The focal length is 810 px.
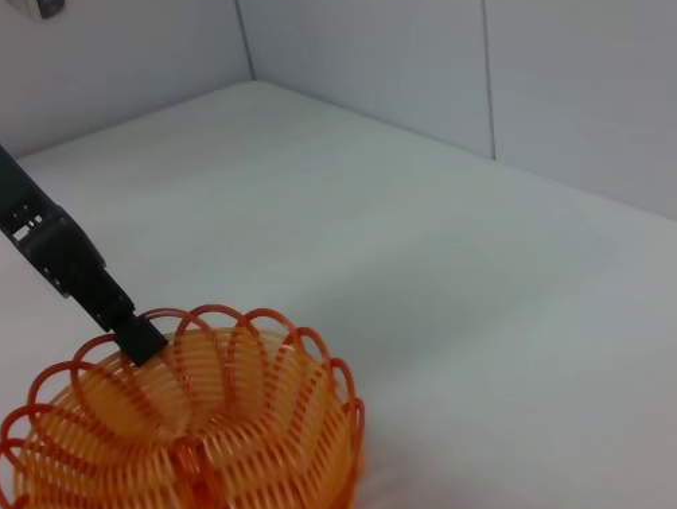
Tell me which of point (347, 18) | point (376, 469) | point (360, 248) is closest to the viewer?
point (376, 469)

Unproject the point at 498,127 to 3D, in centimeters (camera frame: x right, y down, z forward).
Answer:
(11.5, -9.1, 58.4)

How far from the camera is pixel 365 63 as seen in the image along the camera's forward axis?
70.1cm

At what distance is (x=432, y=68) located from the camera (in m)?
0.622

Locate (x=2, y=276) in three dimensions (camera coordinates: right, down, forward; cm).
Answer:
(-24.4, 1.6, 60.0)

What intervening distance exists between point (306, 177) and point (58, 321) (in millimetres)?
228

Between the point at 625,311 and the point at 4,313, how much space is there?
39.1cm

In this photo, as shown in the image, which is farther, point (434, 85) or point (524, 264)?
point (434, 85)

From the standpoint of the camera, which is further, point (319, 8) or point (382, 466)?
point (319, 8)

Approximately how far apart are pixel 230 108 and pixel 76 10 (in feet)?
0.564

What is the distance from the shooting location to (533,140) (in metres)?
0.560

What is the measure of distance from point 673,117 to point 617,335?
13.4 cm

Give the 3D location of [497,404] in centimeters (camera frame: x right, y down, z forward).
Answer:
(7.5, 7.1, 38.1)

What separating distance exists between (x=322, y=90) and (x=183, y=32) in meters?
0.181

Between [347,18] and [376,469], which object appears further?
[347,18]

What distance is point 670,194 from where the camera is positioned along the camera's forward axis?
48.2 cm

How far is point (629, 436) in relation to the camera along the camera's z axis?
34.9cm

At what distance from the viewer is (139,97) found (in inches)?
34.05

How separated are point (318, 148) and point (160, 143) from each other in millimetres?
177

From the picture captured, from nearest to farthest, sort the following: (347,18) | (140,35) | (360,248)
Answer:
(360,248) < (347,18) < (140,35)

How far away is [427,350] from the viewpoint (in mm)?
428

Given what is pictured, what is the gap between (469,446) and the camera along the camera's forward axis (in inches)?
14.25

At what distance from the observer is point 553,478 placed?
0.337m
